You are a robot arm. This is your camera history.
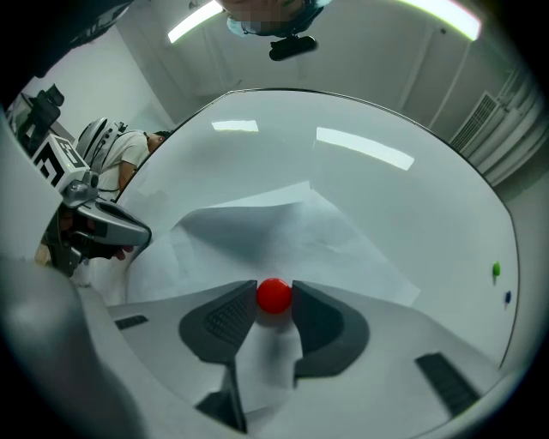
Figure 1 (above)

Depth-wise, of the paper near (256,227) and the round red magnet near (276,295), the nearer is the round red magnet.
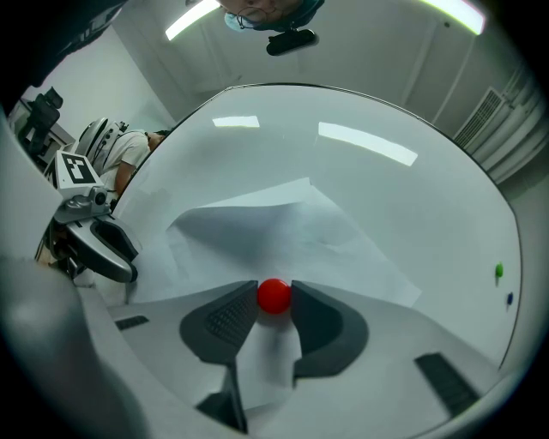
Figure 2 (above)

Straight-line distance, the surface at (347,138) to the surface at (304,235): 6 inches.
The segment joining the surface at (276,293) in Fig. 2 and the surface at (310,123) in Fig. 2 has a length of 9 inches.
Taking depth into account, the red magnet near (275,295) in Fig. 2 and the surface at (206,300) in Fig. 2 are 3 inches apart.
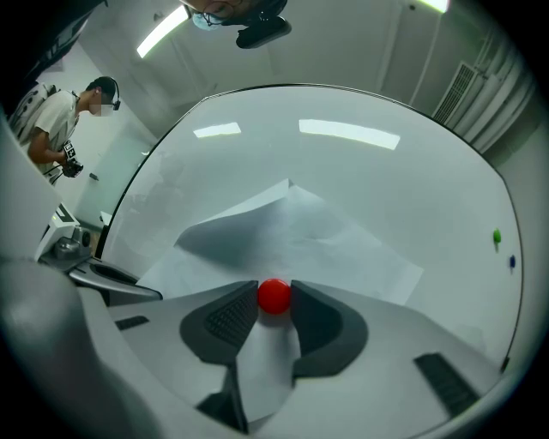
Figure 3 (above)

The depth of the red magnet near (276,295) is 4 inches.
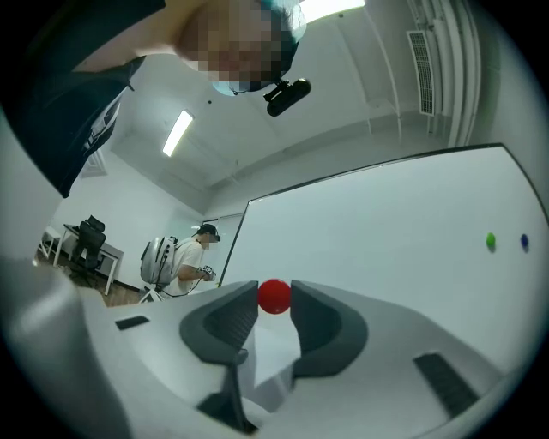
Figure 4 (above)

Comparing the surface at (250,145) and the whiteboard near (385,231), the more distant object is the surface at (250,145).
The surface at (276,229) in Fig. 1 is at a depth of 5 inches.
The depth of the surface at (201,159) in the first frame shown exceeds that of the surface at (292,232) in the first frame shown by 3 inches.
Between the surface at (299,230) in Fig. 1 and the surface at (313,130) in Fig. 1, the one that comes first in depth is the surface at (299,230) in Fig. 1.
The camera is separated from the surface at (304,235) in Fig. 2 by 4 inches.
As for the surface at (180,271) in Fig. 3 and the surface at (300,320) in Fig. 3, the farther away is the surface at (180,271) in Fig. 3.
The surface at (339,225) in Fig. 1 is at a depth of 5 inches.
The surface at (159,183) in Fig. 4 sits 91 inches from the camera.
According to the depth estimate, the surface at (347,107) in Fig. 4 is 48 inches from the camera.
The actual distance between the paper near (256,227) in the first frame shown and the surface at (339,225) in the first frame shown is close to 3 inches.
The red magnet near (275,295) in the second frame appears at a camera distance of 4 inches.
